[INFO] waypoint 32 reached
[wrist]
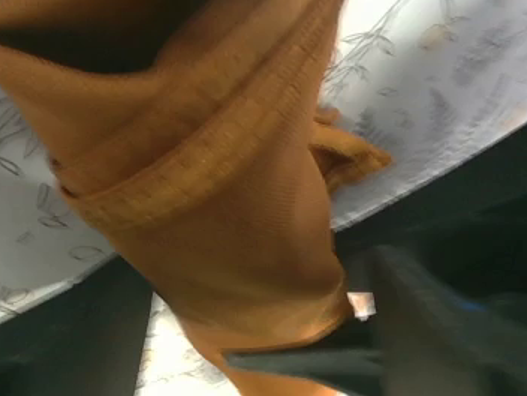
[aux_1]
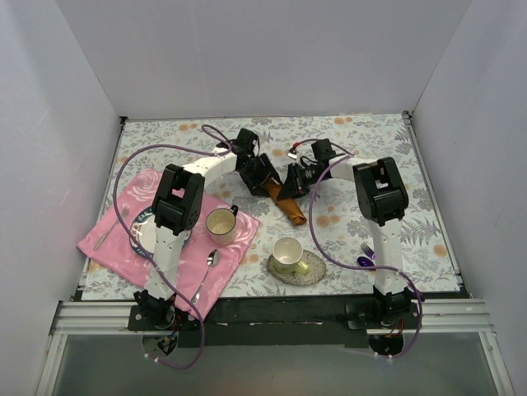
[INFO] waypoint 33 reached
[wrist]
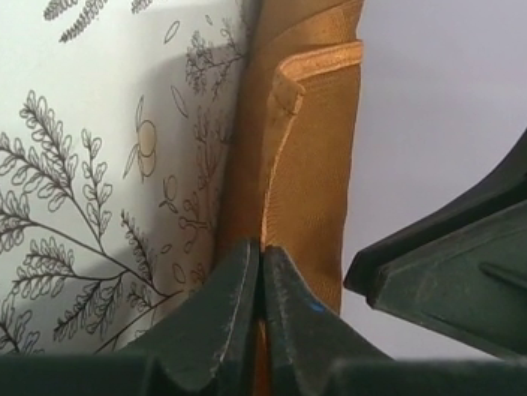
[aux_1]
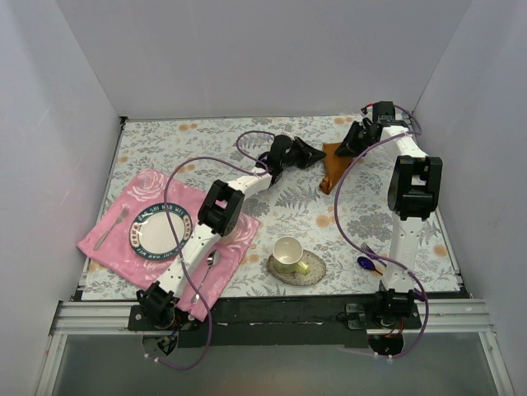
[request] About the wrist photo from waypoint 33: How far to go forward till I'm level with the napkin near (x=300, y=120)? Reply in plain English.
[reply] That'd be 4.1 cm.
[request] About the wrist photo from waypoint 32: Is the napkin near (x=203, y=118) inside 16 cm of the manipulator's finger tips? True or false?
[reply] true
